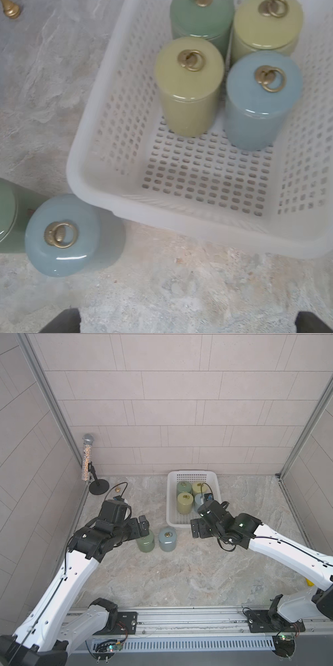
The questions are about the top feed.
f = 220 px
Along the gripper's pointing direction, how far is the fingertip plane from the white basket at (205, 229)? Reply in plain English.
Something like 10.6 cm.

sideways offset the white basket at (205, 229) vs gripper
Reply in plain English.
About 1.5 cm right.

